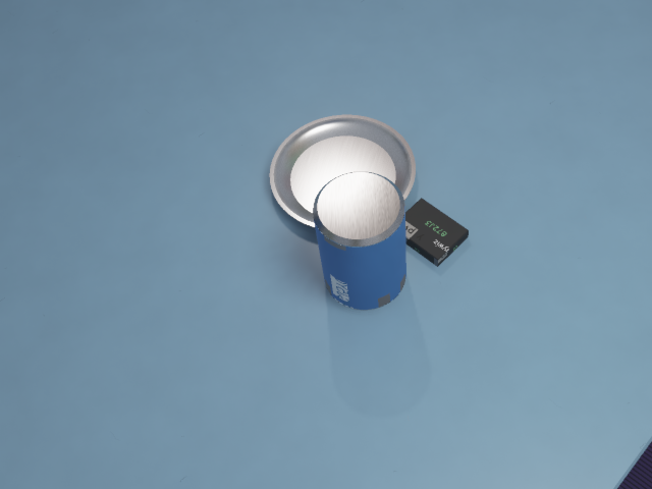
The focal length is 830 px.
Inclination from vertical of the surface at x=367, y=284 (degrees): 0°
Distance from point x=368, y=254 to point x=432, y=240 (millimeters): 117 millimetres
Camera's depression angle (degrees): 56°
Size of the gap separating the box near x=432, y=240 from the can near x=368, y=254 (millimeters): 13 millimetres
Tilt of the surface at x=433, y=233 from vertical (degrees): 90°
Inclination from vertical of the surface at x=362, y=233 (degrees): 89°
